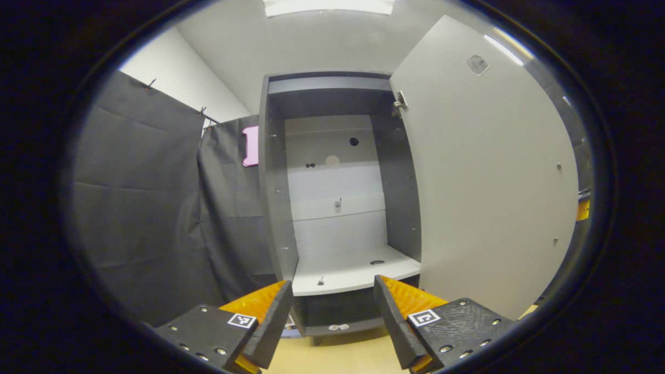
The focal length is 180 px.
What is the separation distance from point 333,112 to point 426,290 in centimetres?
79.6

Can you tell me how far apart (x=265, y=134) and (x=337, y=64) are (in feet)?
7.34

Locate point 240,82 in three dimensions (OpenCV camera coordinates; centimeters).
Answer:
(-131.9, -172.8, 182.9)

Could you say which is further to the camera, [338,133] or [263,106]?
[338,133]

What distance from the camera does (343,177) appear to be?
693 mm

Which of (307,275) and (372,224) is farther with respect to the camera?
(372,224)

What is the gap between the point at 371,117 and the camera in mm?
694

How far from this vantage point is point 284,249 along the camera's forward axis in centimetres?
41.4

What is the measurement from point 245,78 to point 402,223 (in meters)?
2.68

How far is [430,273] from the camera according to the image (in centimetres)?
35.3

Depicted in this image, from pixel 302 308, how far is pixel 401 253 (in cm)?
40.6

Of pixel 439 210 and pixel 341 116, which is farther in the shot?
pixel 341 116

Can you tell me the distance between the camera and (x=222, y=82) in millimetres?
1677

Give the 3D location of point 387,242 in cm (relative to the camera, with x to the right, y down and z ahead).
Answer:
(23.3, 26.6, 68.2)

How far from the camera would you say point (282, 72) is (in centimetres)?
39.1

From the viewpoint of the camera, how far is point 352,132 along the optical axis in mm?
720

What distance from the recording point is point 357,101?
55.8 cm
